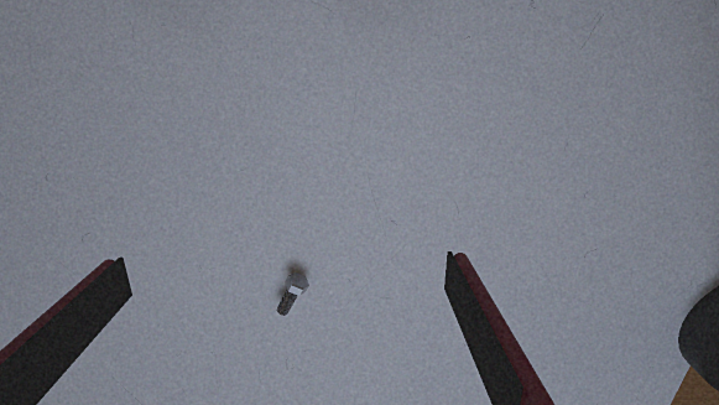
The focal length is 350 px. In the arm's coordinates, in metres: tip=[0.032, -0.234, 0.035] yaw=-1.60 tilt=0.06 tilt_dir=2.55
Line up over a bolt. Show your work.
Bolt: at (293, 289)
Going straight down, the gripper lands at: (322, 152)
Offset right in the picture ≈ -0.020 m
Offset up in the picture ≈ -0.081 m
Picture right, in the arm's axes = (cos(yaw), sin(yaw)) = (cos(-1.60), sin(-1.60)) = (-0.029, -1.000)
Picture up, in the arm's axes = (-sin(yaw), cos(yaw)) = (1.000, -0.029)
Move = offset right × picture right + offset up × picture up = -0.020 × (-0.029, -1.000) + (-0.081) × (1.000, -0.029) = (-0.080, 0.022) m
Target = tip + move = (0.032, -0.234) + (-0.080, 0.022) = (-0.048, -0.212) m
Length of the move = √((-0.080)² + 0.022²) = 0.083 m
Already lined up (within 0.02 m)? 0.083 ≥ 0.02, so no
